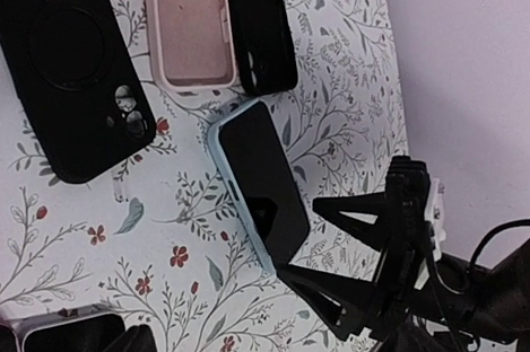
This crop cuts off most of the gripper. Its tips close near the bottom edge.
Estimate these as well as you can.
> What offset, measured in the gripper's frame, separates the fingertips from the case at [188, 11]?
left 2.6 in, up 2.6 in, forward 9.2 in
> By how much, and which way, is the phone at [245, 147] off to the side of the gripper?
left 0.9 in
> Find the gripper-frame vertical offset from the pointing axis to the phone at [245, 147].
down 1.7 in
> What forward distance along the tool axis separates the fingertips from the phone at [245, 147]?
8.7 in
